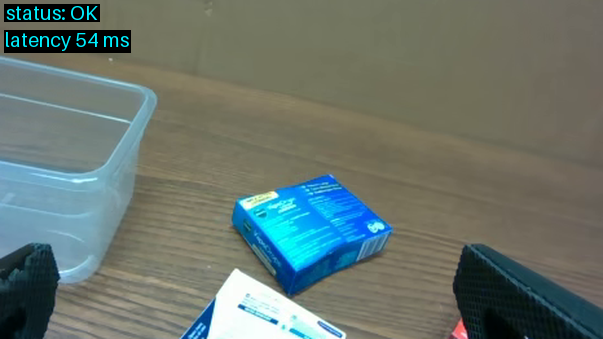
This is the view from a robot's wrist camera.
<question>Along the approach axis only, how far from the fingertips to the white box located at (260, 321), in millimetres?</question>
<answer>approx. 101 mm</answer>
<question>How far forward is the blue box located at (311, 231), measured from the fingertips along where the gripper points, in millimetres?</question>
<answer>approx. 192 mm</answer>
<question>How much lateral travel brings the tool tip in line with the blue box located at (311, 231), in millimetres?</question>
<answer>right: 47 mm</answer>
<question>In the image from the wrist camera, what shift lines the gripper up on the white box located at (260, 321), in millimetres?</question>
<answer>right: 6 mm; down: 142 mm</answer>
